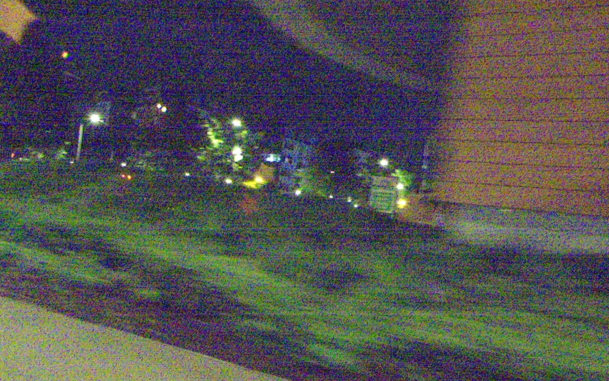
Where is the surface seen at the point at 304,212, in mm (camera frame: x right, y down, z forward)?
(5, 375, 9056)

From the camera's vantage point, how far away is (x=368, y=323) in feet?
18.0

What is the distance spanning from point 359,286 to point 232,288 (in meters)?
1.47

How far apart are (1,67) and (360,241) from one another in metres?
38.8

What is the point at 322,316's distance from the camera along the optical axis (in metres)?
5.46

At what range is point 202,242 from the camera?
8.64 m

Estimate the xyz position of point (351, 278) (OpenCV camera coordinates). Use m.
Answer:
(0.61, 1.08, 6.81)

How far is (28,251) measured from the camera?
9037 millimetres

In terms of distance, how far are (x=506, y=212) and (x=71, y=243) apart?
688cm

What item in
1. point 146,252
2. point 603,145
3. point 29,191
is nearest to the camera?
point 603,145

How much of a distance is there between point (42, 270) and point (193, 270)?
3.21 metres

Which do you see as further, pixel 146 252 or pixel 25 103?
pixel 25 103

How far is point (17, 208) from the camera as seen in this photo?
1076 centimetres

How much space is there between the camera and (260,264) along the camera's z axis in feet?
23.6

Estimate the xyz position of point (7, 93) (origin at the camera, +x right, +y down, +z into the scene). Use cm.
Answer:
(-2028, -627, 3844)

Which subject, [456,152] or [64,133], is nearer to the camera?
[456,152]

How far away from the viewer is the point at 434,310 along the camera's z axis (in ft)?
19.4

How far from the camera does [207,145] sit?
5657cm

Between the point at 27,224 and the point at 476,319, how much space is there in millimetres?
8068

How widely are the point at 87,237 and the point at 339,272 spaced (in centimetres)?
440

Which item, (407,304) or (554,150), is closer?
(407,304)

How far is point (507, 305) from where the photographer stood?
5955 millimetres

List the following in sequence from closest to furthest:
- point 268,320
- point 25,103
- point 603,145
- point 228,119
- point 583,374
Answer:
point 583,374 < point 268,320 < point 603,145 < point 25,103 < point 228,119
